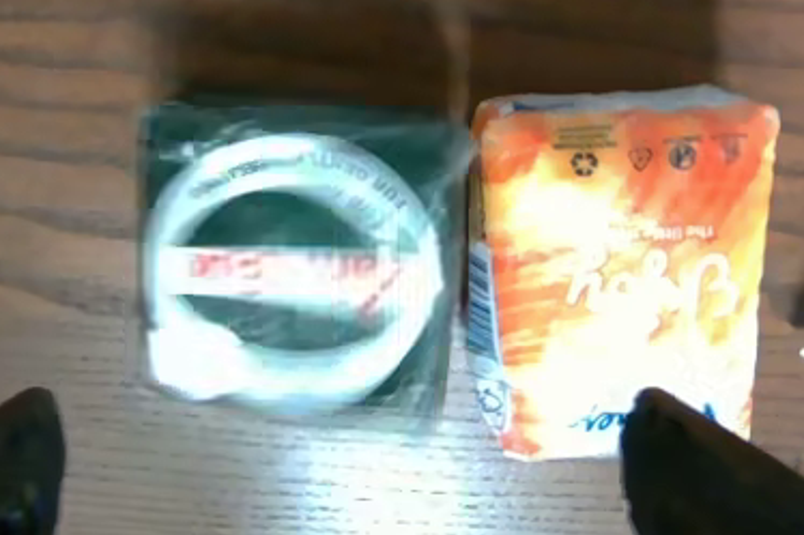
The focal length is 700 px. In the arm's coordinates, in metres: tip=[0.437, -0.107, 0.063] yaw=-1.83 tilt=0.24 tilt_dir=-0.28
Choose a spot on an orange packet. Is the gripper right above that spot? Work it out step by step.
Orange packet: pixel (620, 295)
Spot straight below the gripper: (329, 306)
Error right in the picture ≈ 0.054 m
Error up in the picture ≈ 0.006 m
Picture right, in the arm's axes = (cos(yaw), sin(yaw)) = (cos(-1.83), sin(-1.83)) = (-0.256, -0.967)
Picture up, in the arm's axes = (-sin(yaw), cos(yaw)) = (0.967, -0.256)
Move = error right × picture right + error up × picture up = 0.054 × (-0.256, -0.967) + 0.006 × (0.967, -0.256) = (-0.008, -0.054) m
New position = tip + move = (0.437, -0.107) + (-0.008, -0.054) = (0.429, -0.161) m
Length of the move = √((-0.008)² + (-0.054)²) = 0.055 m
Lined up (within 0.02 m)? 0.055 ≥ 0.02, so no
